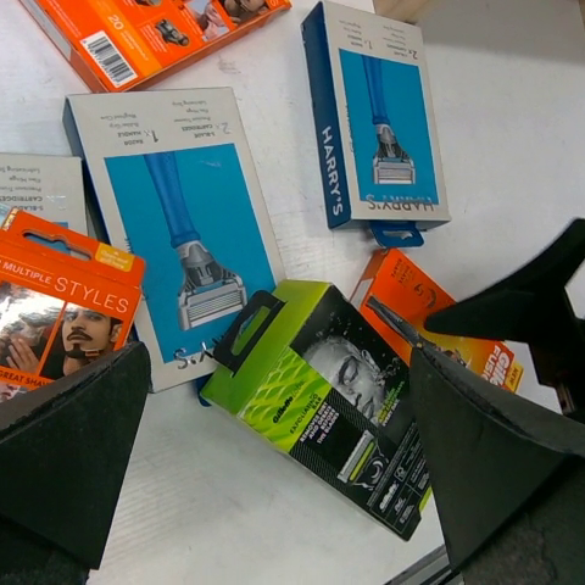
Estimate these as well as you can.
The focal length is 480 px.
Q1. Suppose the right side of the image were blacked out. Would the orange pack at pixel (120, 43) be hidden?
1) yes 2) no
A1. 2

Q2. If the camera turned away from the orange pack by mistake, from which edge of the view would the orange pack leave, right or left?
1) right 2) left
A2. 2

